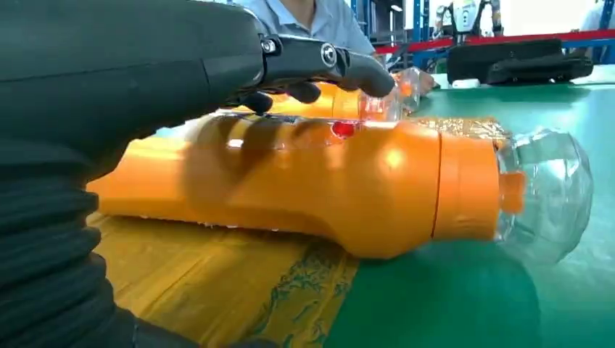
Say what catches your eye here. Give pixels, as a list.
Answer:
- bottle (348, 188)

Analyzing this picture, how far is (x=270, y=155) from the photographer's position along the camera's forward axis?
16.5cm
